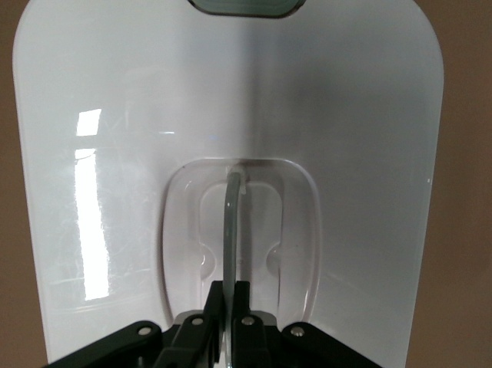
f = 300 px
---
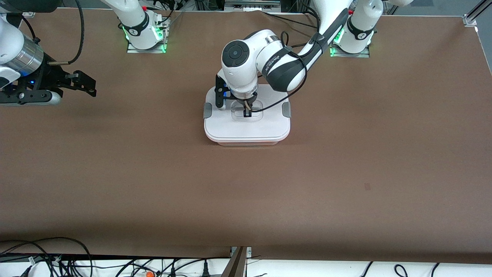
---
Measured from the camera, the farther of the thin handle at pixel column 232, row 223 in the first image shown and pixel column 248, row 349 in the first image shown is the thin handle at pixel column 232, row 223 in the first image shown.
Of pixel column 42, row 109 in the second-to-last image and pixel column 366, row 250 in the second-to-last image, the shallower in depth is pixel column 42, row 109 in the second-to-last image.
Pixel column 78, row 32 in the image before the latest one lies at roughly 7.1 inches from the camera.
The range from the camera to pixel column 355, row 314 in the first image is 9.3 inches.
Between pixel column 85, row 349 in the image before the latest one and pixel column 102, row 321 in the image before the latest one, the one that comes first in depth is pixel column 85, row 349 in the image before the latest one.
